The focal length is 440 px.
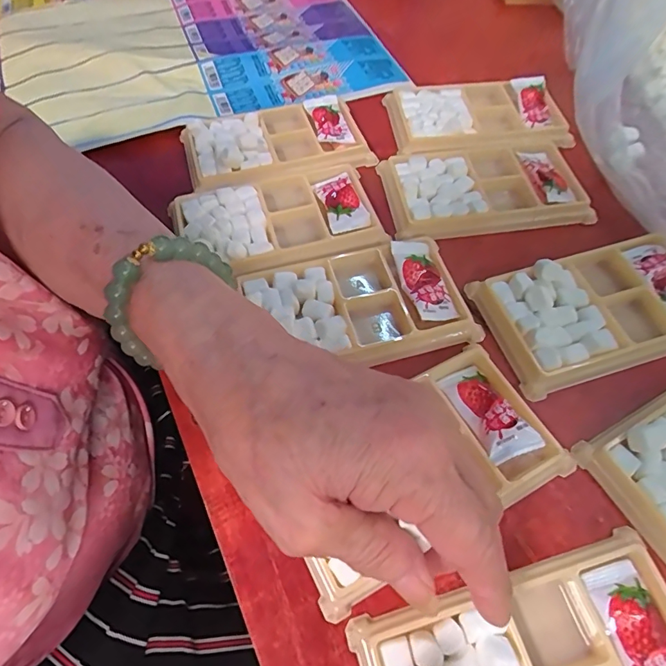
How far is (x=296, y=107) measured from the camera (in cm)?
36.4

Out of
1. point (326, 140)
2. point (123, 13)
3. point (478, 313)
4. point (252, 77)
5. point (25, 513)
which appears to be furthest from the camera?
point (123, 13)

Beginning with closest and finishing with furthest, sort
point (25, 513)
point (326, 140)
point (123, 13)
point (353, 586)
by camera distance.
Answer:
point (353, 586) → point (25, 513) → point (326, 140) → point (123, 13)

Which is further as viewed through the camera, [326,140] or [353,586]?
[326,140]

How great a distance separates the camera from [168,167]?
1.124ft

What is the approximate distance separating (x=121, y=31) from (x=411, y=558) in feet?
1.714

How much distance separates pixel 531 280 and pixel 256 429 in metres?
0.203

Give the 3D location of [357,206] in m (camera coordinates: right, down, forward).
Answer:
(0.017, -0.086, 0.301)

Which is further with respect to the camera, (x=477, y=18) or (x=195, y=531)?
(x=477, y=18)

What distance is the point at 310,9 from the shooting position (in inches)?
18.28

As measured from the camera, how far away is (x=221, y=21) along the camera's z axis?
44.5 cm

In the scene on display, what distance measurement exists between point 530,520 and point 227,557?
0.143 m

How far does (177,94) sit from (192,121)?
0.059m

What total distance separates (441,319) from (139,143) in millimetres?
279

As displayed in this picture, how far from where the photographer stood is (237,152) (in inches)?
12.65

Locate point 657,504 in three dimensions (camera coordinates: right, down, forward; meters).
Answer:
(0.150, 0.080, 0.205)

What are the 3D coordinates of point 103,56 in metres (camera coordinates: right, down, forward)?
(-0.207, -0.250, 0.399)

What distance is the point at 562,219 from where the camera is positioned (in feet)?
1.007

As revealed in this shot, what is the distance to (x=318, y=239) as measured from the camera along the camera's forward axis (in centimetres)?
28.8

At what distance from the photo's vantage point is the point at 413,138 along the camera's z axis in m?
0.339

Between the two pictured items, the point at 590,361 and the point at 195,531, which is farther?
the point at 195,531

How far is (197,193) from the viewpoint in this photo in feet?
0.996
